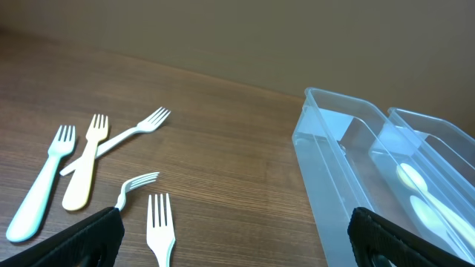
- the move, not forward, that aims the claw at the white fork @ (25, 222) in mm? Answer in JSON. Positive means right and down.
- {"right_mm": -191, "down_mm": 94}
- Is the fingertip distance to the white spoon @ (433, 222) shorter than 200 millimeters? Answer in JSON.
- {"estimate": false}
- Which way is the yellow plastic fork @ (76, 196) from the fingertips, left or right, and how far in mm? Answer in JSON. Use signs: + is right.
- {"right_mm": -168}
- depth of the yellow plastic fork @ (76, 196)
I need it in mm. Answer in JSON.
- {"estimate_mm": 249}
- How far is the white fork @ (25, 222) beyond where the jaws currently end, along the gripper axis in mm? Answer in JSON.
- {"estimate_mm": 87}
